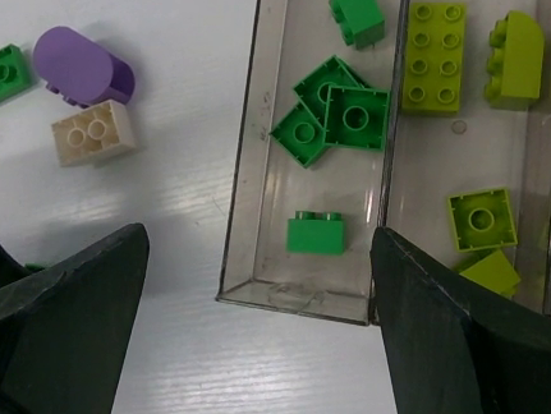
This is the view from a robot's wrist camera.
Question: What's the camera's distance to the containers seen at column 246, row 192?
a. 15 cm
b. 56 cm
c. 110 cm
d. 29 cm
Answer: d

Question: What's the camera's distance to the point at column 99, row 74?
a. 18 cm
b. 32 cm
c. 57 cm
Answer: b

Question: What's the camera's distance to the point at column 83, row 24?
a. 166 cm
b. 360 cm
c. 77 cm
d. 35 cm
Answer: d

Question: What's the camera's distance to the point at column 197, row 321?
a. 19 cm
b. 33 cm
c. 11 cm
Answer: b

